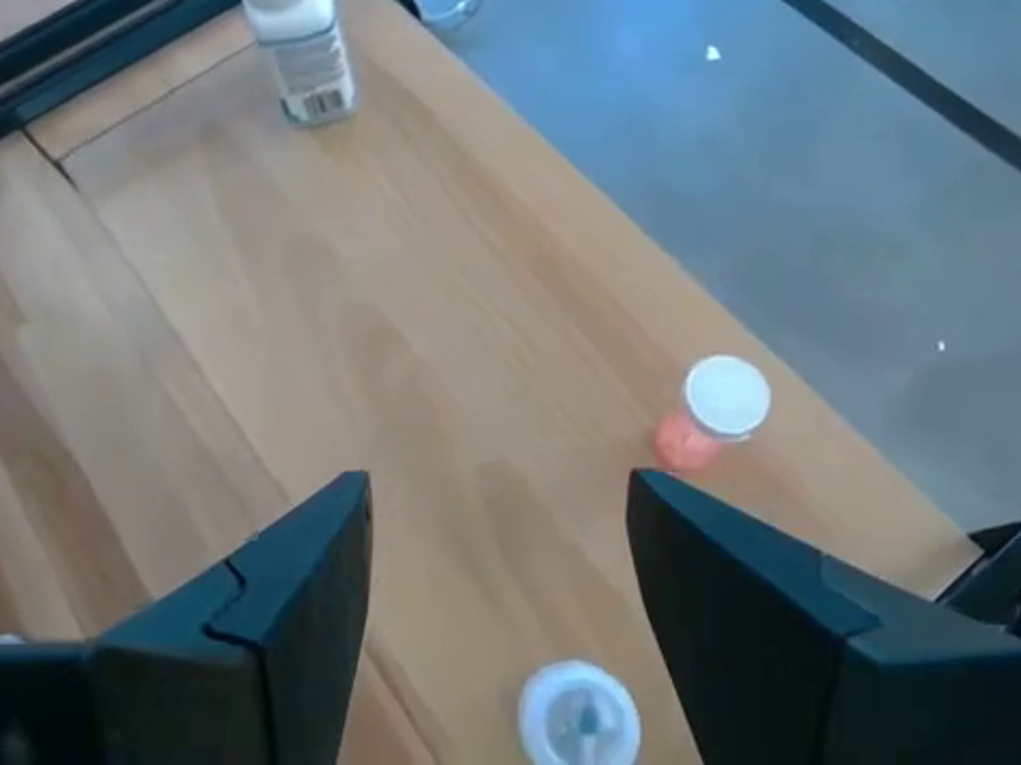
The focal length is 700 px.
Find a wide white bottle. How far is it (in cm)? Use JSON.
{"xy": [294, 22], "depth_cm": 29.9}
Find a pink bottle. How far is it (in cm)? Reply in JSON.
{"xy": [720, 416], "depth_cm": 21.9}
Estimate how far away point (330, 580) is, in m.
0.08
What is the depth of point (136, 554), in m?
0.43
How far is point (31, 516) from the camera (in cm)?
43.9
